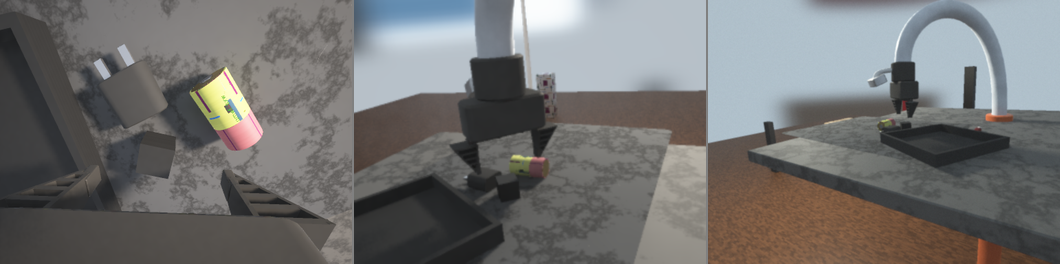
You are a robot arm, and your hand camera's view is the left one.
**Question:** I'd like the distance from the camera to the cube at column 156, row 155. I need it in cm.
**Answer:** 13.2 cm

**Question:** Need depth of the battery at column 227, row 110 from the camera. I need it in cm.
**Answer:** 11.4 cm

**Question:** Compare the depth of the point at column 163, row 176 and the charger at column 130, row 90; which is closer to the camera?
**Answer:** the charger at column 130, row 90

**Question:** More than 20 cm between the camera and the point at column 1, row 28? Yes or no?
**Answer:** no

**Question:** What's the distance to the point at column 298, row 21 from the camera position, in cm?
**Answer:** 12.0 cm

